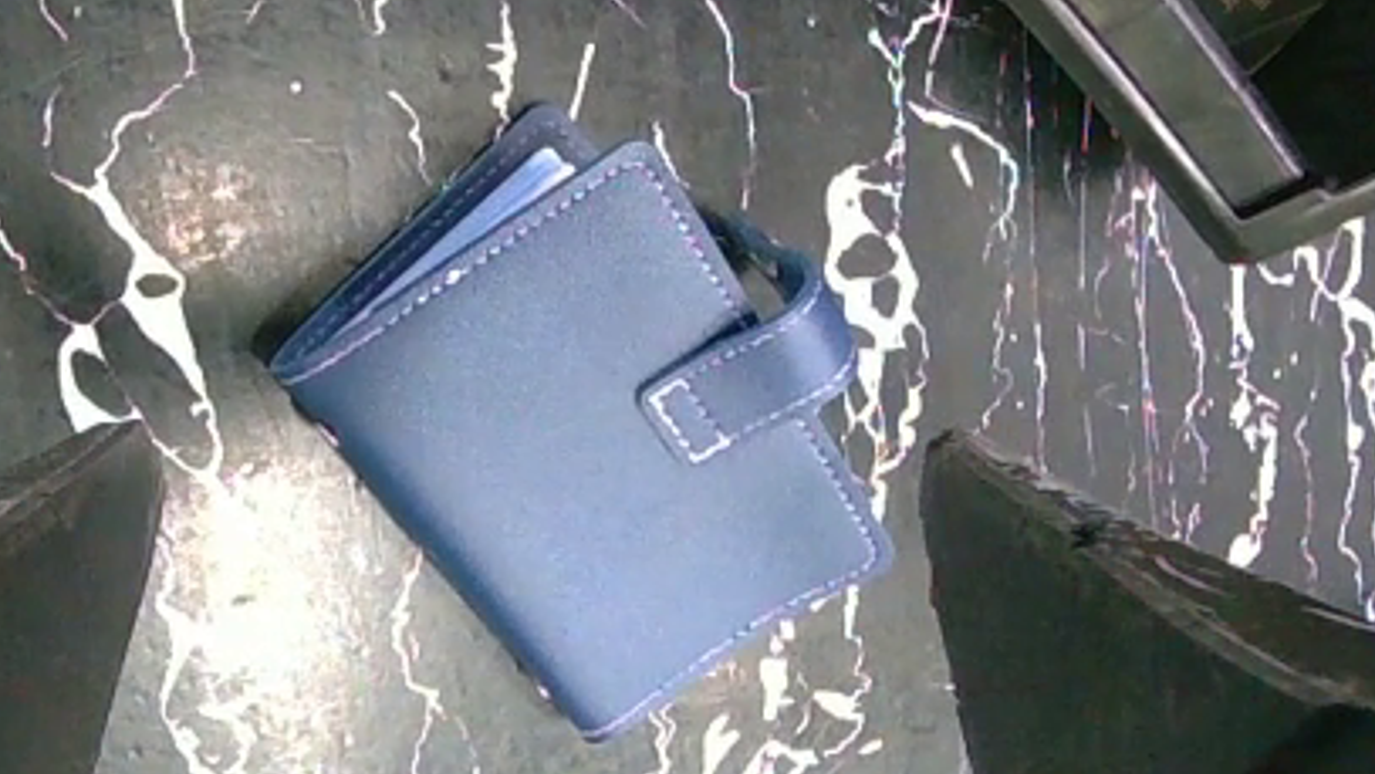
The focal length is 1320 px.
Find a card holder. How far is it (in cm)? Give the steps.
Position in the image: (592, 441)
Opposite edges: (437, 197), (797, 613)
Span in pixels = sqrt((797 - 437)**2 + (613 - 197)**2) = 550 px
Actual span ~ 11.1 cm
Distance from the camera = focal length * actual span / span in pixels = 1320 * 11.1 / 550 = 26.6 cm
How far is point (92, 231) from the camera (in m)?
0.228
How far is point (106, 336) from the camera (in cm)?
23.0
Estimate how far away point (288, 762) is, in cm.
25.1
